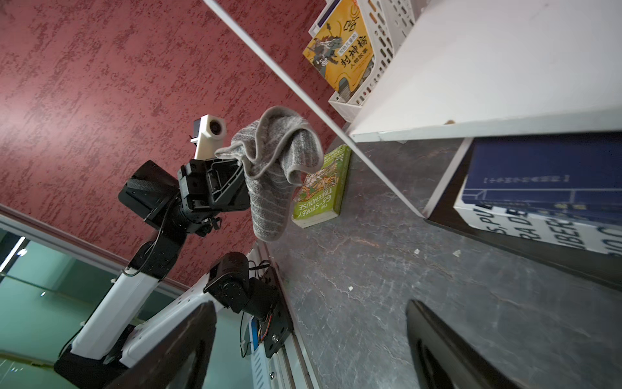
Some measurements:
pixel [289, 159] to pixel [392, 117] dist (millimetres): 123
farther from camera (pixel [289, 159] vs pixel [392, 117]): pixel [289, 159]
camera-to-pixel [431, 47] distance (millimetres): 192
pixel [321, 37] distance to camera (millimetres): 515
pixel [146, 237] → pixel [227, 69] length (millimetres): 524
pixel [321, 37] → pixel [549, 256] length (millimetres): 538
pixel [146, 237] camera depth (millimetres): 660
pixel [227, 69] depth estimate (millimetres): 633
